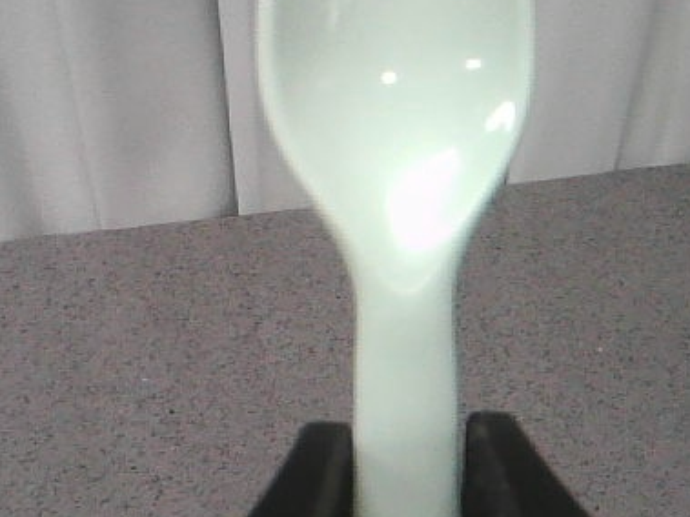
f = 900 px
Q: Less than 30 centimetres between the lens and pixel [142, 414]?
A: nope
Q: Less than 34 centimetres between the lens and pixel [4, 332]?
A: nope
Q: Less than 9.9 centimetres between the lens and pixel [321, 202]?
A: nope
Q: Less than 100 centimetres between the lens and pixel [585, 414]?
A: yep
